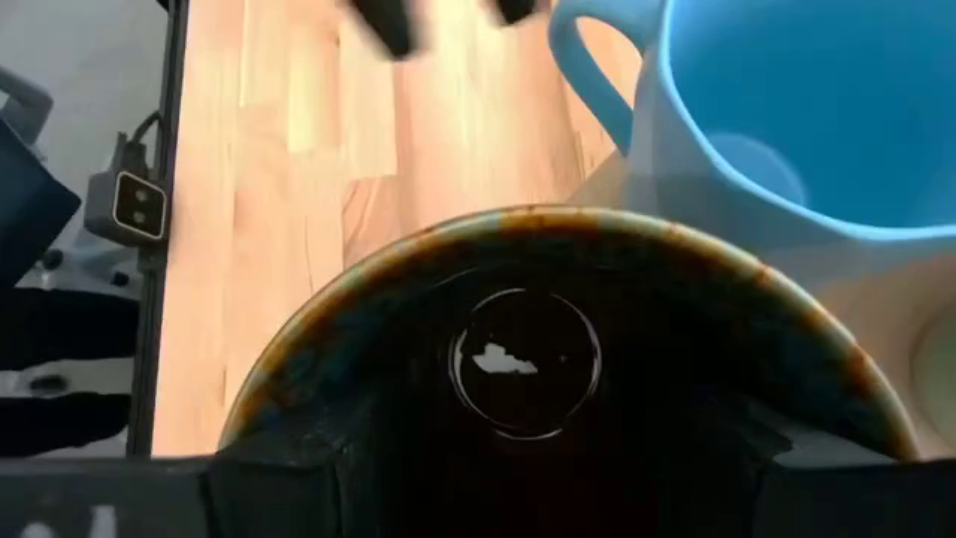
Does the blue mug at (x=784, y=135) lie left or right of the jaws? Right, that's it.
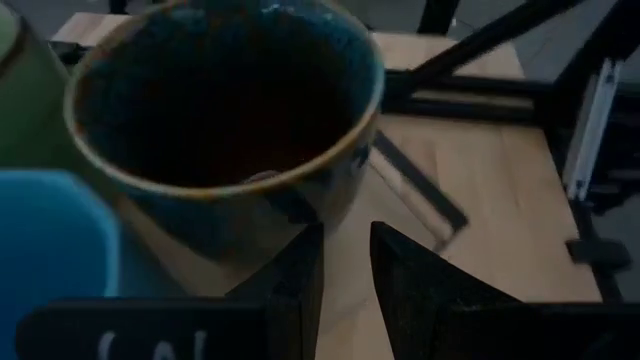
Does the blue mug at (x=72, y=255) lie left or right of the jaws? Left, that's it.
